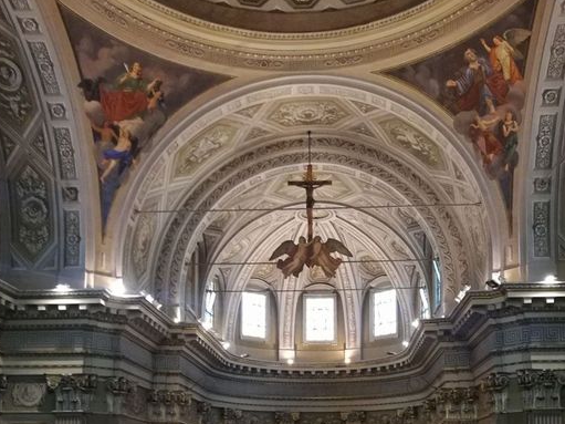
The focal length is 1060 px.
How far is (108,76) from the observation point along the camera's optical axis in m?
22.0

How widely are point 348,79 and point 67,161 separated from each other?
639cm

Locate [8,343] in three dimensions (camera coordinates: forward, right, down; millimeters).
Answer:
(22300, -5739, 2754)

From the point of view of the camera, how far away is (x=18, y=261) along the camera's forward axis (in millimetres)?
22872

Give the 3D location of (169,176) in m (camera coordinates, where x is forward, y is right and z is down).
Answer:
(25.87, -2.75, -0.86)

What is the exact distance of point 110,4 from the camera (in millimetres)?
21128

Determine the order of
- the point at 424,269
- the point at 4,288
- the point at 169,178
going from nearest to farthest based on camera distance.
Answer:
the point at 4,288 → the point at 169,178 → the point at 424,269

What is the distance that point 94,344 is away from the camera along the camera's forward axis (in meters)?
22.8

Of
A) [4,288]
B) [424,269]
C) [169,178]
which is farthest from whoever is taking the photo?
[424,269]

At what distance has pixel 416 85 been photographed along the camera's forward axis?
75.7 ft

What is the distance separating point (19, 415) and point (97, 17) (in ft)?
27.3

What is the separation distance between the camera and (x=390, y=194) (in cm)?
2876

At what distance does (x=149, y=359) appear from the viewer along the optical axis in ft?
88.7

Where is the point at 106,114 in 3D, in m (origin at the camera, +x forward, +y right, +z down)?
(22.44, -3.72, -2.06)

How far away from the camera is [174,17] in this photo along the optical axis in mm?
22217

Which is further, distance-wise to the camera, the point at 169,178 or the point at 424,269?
the point at 424,269

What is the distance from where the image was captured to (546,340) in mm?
21469

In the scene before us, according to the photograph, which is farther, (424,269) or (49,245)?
(424,269)

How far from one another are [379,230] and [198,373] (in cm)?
806

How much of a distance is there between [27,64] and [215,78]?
432cm

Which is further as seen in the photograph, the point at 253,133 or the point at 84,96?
the point at 253,133

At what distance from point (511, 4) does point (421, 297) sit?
15.7 m

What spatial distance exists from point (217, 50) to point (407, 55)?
4.12 metres
